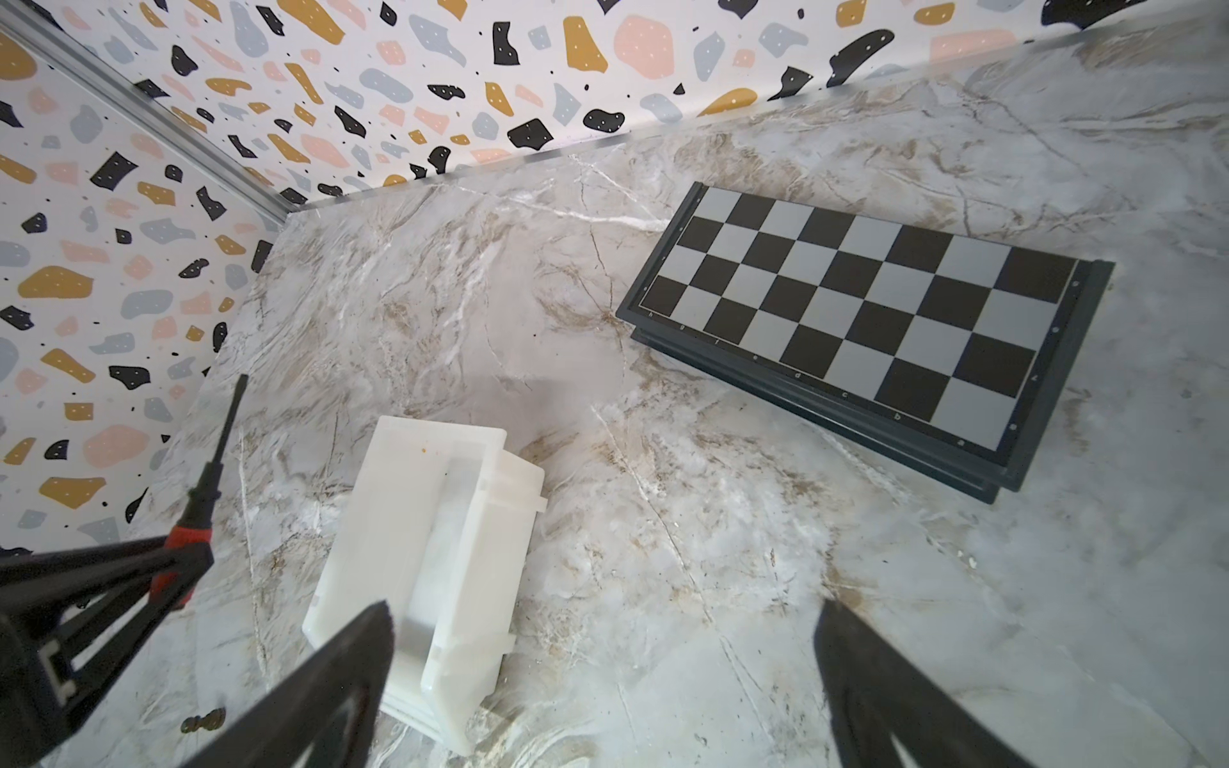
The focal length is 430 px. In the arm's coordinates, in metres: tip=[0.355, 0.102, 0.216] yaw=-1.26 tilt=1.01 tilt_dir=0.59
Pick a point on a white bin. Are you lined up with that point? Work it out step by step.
White bin: at (445, 500)
Spot straight below the gripper: (734, 623)
Offset right in the image ≈ -0.232 m
Offset up in the image ≈ 0.090 m
Image right, in the arm's axes = (cos(yaw), sin(yaw)) = (cos(-1.26), sin(-1.26)) = (0.306, -0.952)
Image up, in the arm's axes = (-sin(yaw), cos(yaw)) = (0.952, 0.306)
Move = offset right · image right + offset up · image up = -0.232 · (0.306, -0.952) + 0.090 · (0.952, 0.306) = (0.015, 0.248) m
Target = tip + move = (0.355, 0.102) + (0.015, 0.248) = (0.370, 0.350) m
Length of the move = √(0.015² + 0.248²) = 0.248 m
Lined up (within 0.02 m)? 0.248 ≥ 0.02, so no
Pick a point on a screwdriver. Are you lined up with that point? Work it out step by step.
Screwdriver: at (194, 529)
Spot straight below the gripper: (734, 623)
Offset right in the image ≈ -0.260 m
Offset up in the image ≈ 0.045 m
Image right, in the arm's axes = (cos(yaw), sin(yaw)) = (cos(-1.26), sin(-1.26)) = (0.306, -0.952)
Image up, in the arm's axes = (-sin(yaw), cos(yaw)) = (0.952, 0.306)
Move = offset right · image right + offset up · image up = -0.260 · (0.306, -0.952) + 0.045 · (0.952, 0.306) = (-0.037, 0.261) m
Target = tip + move = (0.355, 0.102) + (-0.037, 0.261) = (0.318, 0.363) m
Length of the move = √((-0.037)² + 0.261²) = 0.264 m
Lined up (within 0.02 m)? 0.264 ≥ 0.02, so no
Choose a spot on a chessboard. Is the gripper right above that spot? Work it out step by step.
Chessboard: at (911, 334)
Spot straight below the gripper: (734, 623)
Offset right in the image ≈ 0.122 m
Offset up in the image ≈ 0.135 m
Image right, in the arm's axes = (cos(yaw), sin(yaw)) = (cos(-1.26), sin(-1.26)) = (0.306, -0.952)
Image up, in the arm's axes = (-sin(yaw), cos(yaw)) = (0.952, 0.306)
Move = offset right · image right + offset up · image up = 0.122 · (0.306, -0.952) + 0.135 · (0.952, 0.306) = (0.166, -0.075) m
Target = tip + move = (0.355, 0.102) + (0.166, -0.075) = (0.521, 0.027) m
Length of the move = √(0.166² + (-0.075)²) = 0.182 m
Lined up (within 0.02 m)? 0.182 ≥ 0.02, so no
